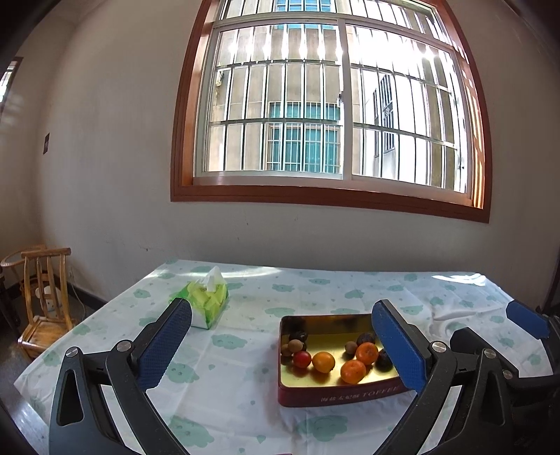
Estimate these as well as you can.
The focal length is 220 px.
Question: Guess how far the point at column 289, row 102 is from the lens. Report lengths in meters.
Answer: Estimated at 0.927 meters.

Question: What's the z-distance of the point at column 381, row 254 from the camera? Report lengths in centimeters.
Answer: Depth: 80.9 centimeters.

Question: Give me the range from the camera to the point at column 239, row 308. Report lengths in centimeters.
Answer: Approximately 49.2 centimeters.

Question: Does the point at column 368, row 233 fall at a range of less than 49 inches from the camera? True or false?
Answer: true

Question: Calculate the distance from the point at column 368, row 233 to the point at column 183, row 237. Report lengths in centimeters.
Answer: Around 79.4 centimeters.

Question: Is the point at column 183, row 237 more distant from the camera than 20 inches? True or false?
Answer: true

